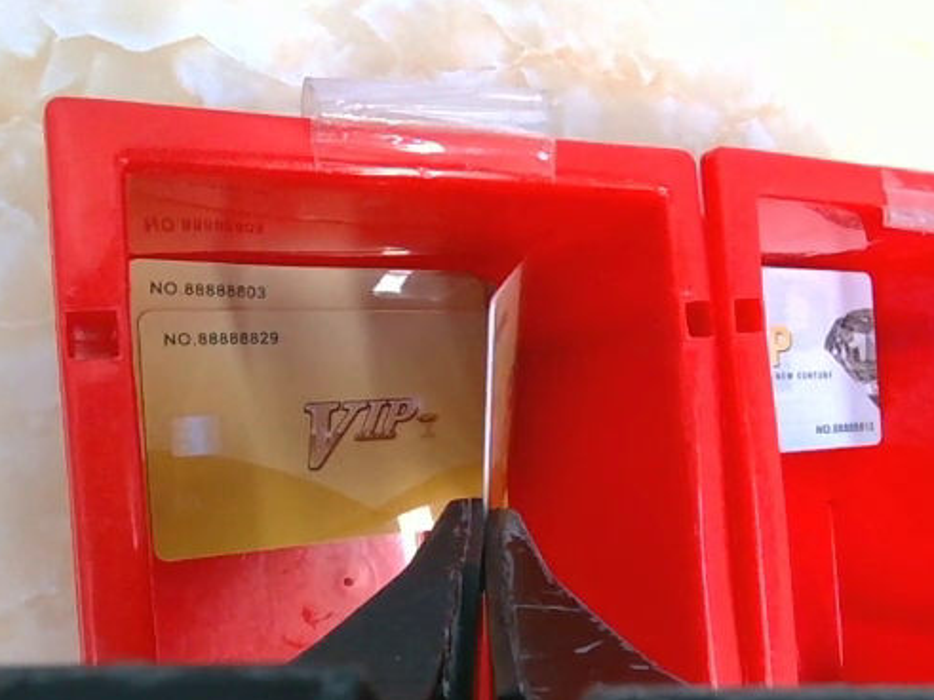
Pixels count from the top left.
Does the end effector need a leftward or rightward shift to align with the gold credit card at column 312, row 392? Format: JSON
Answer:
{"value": "left"}
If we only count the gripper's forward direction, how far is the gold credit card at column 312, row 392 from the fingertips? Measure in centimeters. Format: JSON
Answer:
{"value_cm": 4.7}
